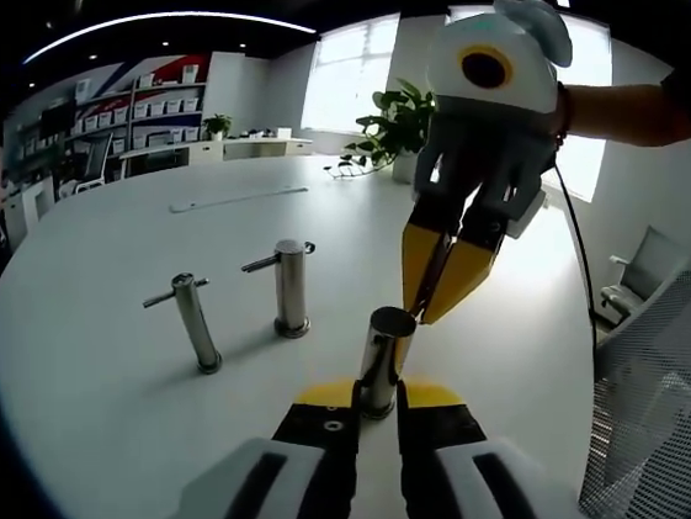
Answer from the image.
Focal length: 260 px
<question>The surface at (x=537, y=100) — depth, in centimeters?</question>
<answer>8.3cm</answer>
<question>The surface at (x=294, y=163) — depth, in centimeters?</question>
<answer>94.6cm</answer>
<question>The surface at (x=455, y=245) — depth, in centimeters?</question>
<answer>12.0cm</answer>
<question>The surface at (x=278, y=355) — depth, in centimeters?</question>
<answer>15.8cm</answer>
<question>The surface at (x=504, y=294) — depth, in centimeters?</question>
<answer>25.5cm</answer>
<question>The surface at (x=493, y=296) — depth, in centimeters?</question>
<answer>24.9cm</answer>
